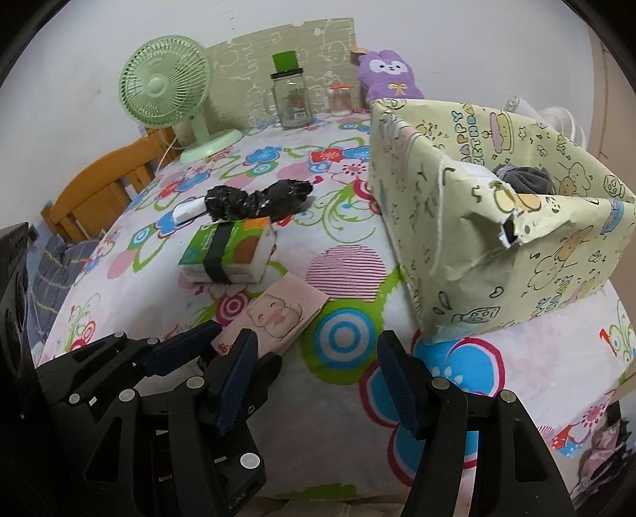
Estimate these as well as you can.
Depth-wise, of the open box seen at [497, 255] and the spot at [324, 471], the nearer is the open box seen at [497, 255].
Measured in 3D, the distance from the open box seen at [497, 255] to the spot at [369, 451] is 0.103 metres.
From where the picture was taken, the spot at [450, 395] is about 0.065 metres away.
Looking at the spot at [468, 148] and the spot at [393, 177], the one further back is the spot at [468, 148].
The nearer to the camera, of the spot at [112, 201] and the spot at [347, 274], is the spot at [347, 274].
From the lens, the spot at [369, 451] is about 0.095 metres away.
